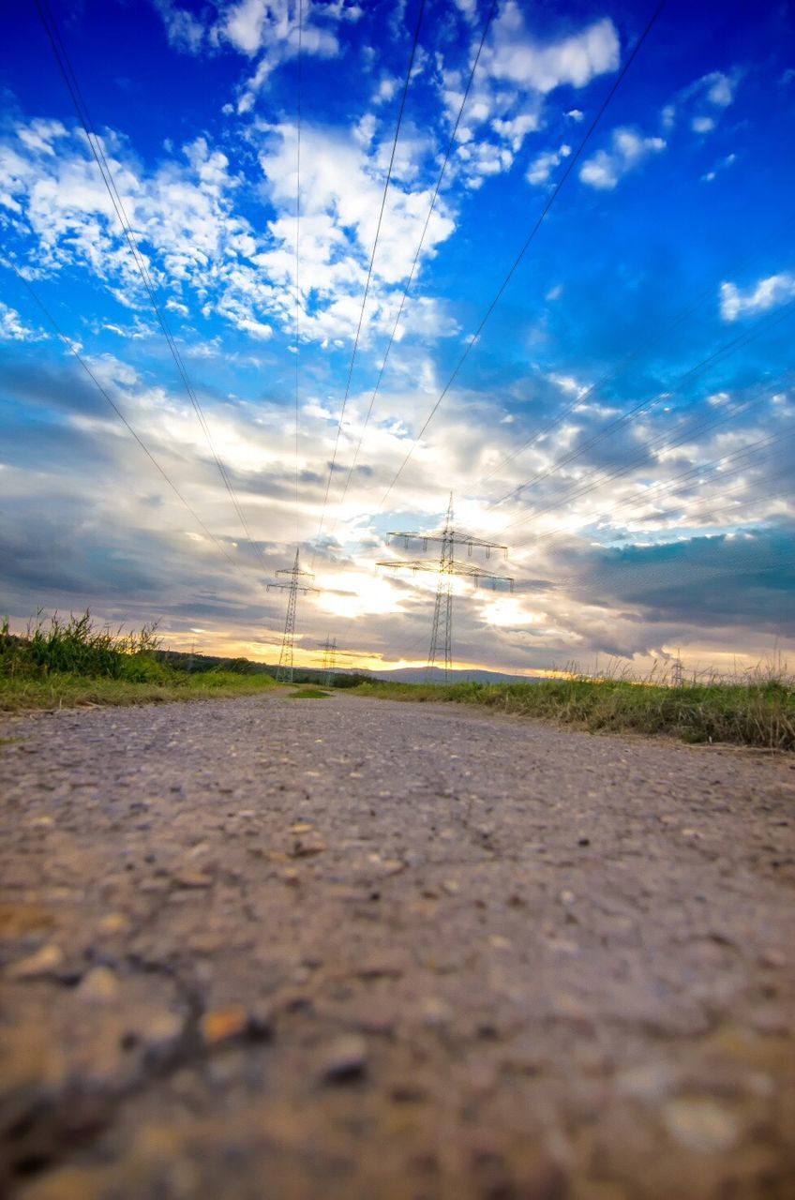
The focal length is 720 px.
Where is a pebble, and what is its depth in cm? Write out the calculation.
Pixel: (700, 1125)
Edge pixels: (662, 1111), (736, 1136)
Span in the image = sqrt((736 - 662)**2 + (1136 - 1111)**2) = 78 px
True span ~ 1.7 cm
Depth = focal length * true span / span in the image = 720 * 1.7 / 78 = 15.7 cm
